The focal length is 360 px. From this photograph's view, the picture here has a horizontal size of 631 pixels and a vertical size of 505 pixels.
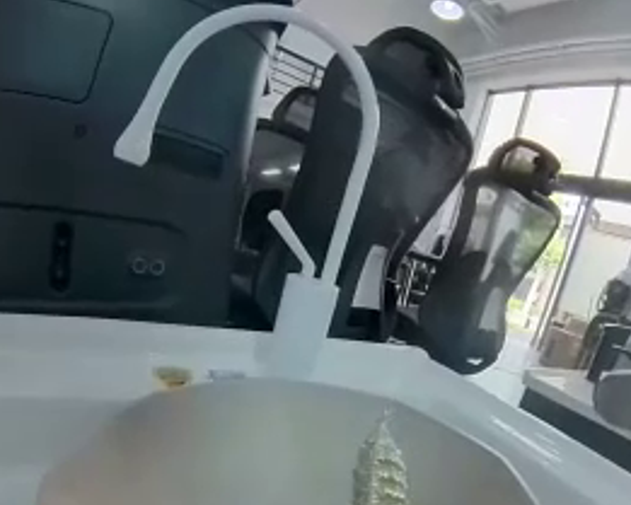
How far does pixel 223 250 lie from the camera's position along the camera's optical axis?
0.595 metres

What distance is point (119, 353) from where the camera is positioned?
1.077ft

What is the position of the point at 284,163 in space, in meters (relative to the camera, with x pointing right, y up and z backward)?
(-0.116, 0.327, -1.391)

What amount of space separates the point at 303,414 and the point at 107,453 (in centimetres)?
17.5

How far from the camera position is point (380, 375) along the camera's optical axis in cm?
44.3

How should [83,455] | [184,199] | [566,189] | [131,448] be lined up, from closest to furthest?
[83,455] < [131,448] < [184,199] < [566,189]

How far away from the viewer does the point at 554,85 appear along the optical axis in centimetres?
497.1

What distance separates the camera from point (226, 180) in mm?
578

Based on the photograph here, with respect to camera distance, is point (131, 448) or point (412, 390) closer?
point (131, 448)

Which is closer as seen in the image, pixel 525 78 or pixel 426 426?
pixel 426 426

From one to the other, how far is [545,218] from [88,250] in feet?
4.381

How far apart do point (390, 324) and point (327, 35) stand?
800 millimetres

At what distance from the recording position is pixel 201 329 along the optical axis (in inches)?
15.96

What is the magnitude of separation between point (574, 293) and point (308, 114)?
4.417 metres

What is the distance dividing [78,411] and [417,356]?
0.446 meters

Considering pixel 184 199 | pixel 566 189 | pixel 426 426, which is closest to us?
pixel 426 426

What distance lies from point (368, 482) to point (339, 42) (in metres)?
0.372

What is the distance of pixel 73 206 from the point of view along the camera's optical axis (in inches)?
17.40

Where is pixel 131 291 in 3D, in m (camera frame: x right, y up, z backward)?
(-0.257, -0.043, -0.500)

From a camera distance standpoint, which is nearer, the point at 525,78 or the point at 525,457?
the point at 525,457

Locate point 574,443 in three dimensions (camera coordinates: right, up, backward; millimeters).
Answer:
(289, -198, -300)

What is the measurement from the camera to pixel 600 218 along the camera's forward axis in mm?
4070

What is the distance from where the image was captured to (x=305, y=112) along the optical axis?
4.434 feet
